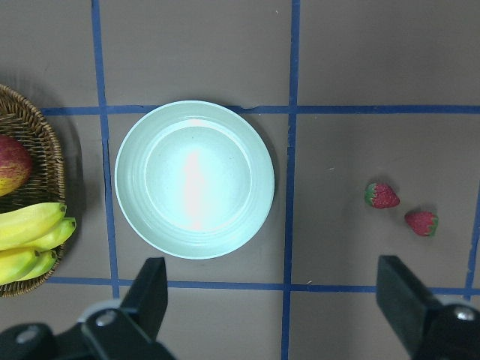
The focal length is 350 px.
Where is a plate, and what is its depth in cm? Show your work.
Position in the image: (196, 179)
Opposite edges: (115, 179), (274, 179)
Span in the image = 274 - 115 = 159 px
Real span ≈ 19.5 cm
Distance from the camera = focal length · real span / span in the image = 350 · 19.5 / 159 = 42.9 cm
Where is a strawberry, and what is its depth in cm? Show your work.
Position in the image: (380, 196)
Opposite edges: (382, 183), (382, 208)
Span in the image = 208 - 183 = 25 px
Real span ≈ 3.0 cm
Distance from the camera = focal length · real span / span in the image = 350 · 3.0 / 25 = 42.0 cm
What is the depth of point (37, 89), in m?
0.439
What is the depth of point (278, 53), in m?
0.415
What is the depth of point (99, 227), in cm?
47.0
